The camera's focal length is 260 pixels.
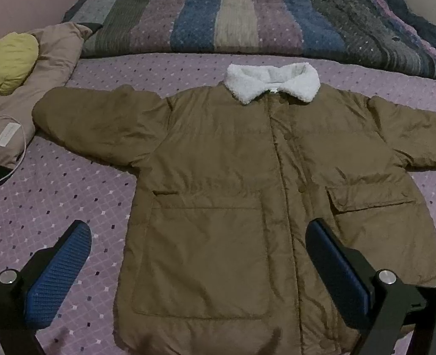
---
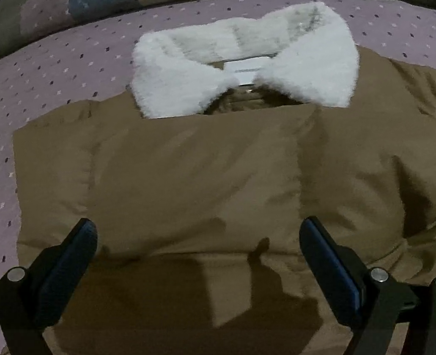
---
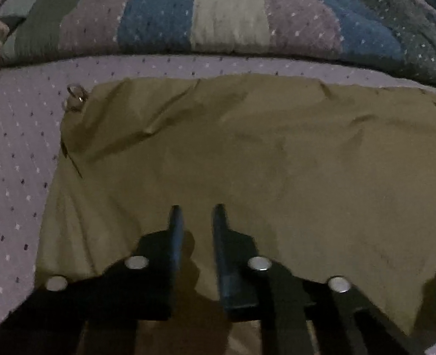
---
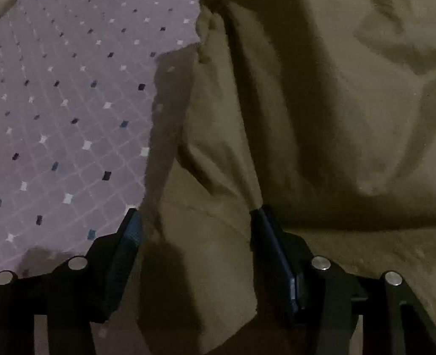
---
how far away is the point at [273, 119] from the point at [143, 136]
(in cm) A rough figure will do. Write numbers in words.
Thirteen centimetres
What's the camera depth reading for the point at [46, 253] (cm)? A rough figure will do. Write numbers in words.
Sixteen centimetres
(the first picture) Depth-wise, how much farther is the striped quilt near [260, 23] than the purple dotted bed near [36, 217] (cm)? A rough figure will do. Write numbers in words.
Thirty-seven centimetres
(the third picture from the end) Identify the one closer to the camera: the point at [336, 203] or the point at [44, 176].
The point at [336, 203]
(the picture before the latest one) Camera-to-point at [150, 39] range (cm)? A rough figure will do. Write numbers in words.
Forty-eight centimetres
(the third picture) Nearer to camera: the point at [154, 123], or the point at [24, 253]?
The point at [154, 123]
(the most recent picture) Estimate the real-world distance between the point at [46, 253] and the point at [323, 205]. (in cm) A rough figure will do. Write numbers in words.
Eighteen centimetres
